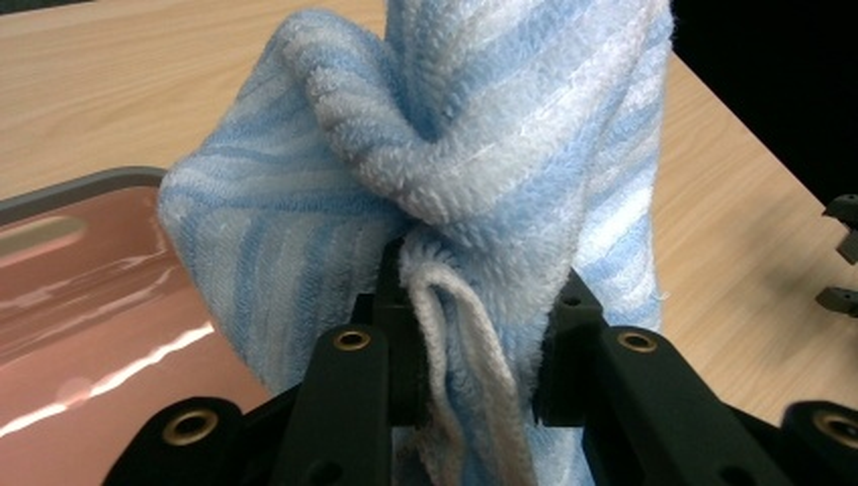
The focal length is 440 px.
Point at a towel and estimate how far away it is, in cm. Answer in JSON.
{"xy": [456, 183], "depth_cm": 7.2}
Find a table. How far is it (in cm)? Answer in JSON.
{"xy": [152, 82], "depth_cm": 32.7}
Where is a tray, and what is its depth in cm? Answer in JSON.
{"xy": [92, 294], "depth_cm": 25.3}
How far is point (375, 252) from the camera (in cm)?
9.6
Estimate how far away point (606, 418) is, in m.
0.070
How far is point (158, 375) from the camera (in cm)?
24.5
